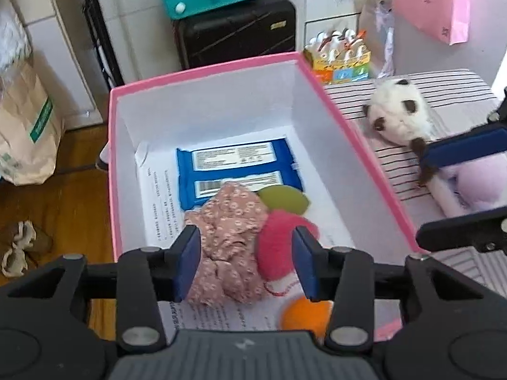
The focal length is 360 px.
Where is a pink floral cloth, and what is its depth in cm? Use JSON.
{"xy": [231, 219], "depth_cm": 28.4}
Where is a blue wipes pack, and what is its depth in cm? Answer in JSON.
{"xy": [258, 165], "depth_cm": 37.4}
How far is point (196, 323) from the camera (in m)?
0.274
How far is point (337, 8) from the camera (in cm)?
121.7
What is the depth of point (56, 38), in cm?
104.3
